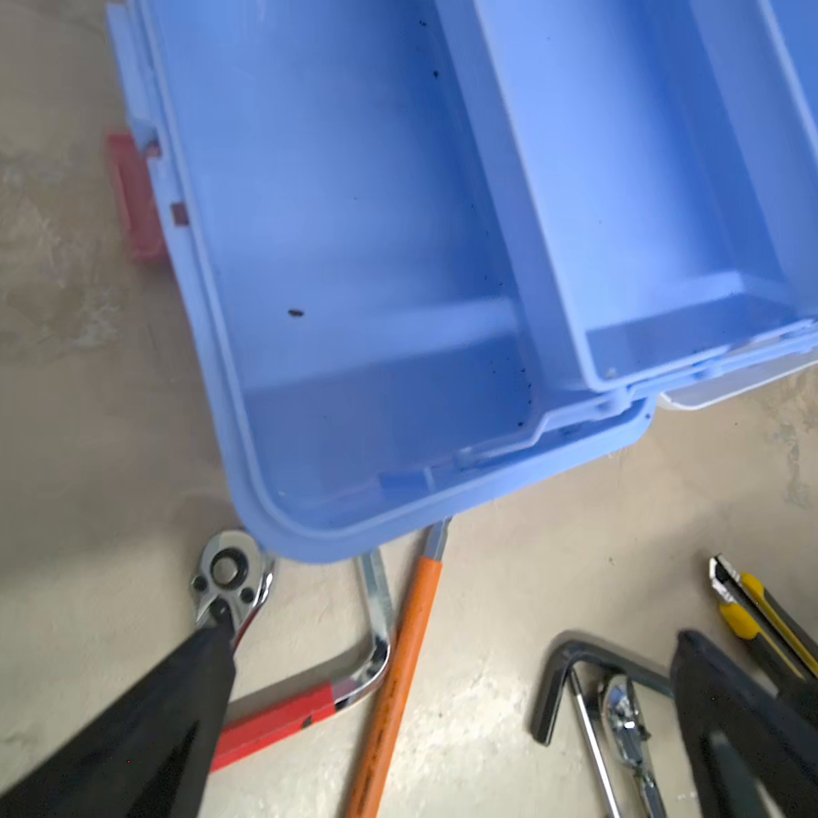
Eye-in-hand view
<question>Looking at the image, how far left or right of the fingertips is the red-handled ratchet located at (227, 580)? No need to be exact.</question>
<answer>3 inches left</answer>
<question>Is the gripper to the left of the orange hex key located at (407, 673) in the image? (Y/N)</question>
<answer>N</answer>
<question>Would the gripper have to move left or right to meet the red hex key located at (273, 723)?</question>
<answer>left</answer>
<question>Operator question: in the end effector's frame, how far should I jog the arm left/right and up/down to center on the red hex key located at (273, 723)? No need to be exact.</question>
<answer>2 inches left / 3 inches down</answer>
